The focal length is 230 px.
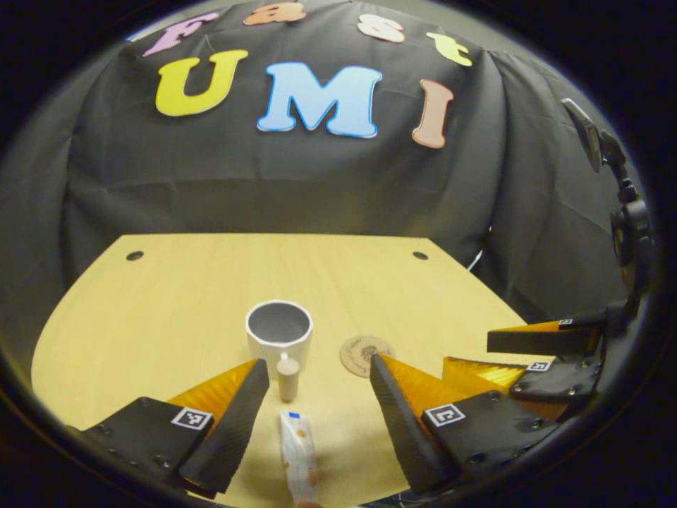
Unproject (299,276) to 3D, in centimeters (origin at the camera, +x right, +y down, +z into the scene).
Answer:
(-9.5, 6.2, 54.4)

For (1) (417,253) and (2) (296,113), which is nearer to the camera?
(2) (296,113)

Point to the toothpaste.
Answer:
(298, 455)

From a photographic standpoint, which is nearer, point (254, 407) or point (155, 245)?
point (254, 407)

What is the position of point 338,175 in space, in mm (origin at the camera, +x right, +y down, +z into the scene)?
(5, -293, 702)

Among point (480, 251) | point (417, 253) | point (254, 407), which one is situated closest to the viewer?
point (254, 407)

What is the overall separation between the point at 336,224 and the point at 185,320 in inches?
23.07

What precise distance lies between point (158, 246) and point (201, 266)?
230 millimetres

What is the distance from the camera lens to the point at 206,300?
0.393 meters

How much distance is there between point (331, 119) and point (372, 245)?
0.510m

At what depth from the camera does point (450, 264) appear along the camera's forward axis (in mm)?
761

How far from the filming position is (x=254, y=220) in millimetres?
705

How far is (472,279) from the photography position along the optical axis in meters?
0.675

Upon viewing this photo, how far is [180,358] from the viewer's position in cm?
25.2

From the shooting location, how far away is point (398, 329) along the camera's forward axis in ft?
1.370

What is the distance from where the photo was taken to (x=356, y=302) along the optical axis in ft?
1.589

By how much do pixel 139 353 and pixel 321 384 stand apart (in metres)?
0.308

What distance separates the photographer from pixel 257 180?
650mm
